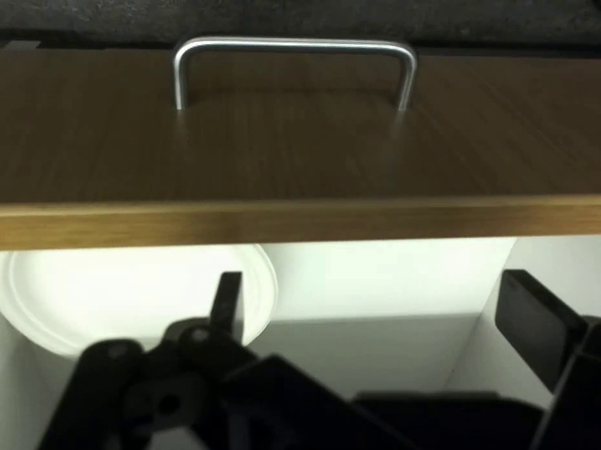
> What's the range from the camera to the spot at pixel [4, 237]?
Around 5.9 in
> From where this photo was taken, how far away is the white plate @ [119, 292]?
Around 12.4 in
> Tell me the distance from the viewpoint to the spot at pixel [523, 267].
Around 14.5 in
> In this picture, how far from the camera is the spot at pixel [62, 423]?
Around 3.3 in
> Determine the distance from the white plate @ [119, 292] to the spot at pixel [338, 131].
Around 7.8 in
> Who is nearer to the camera, the spot at pixel [338, 131] or the spot at pixel [215, 256]?
The spot at pixel [338, 131]
> What's the distance to the spot at pixel [447, 124] from the camera position?
Around 8.6 in
> At what distance from the camera does the spot at pixel [322, 111] appear?
Around 8.5 in
